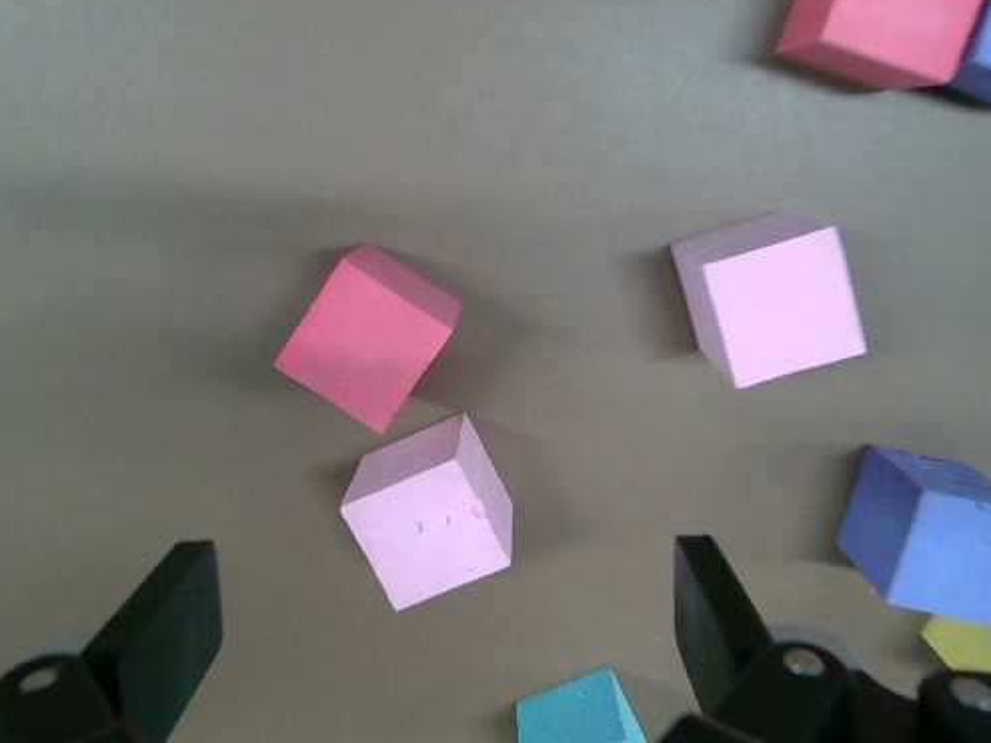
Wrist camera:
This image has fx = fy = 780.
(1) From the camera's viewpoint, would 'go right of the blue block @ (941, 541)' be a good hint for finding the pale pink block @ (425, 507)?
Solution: no
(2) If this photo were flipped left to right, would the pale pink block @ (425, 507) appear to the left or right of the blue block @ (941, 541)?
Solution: right
